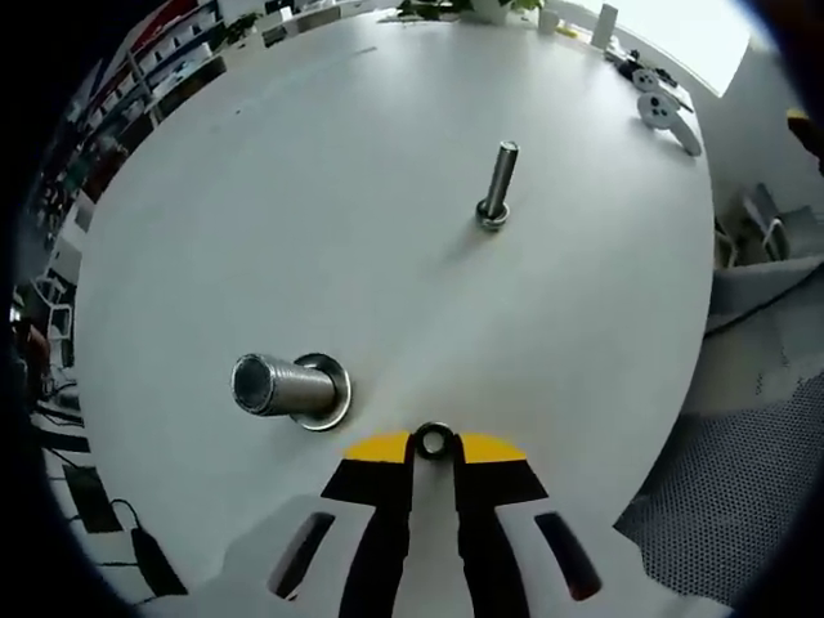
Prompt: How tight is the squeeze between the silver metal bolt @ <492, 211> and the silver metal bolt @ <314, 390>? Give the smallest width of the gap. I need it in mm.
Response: 110 mm

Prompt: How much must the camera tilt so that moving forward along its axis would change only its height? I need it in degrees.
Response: 19°

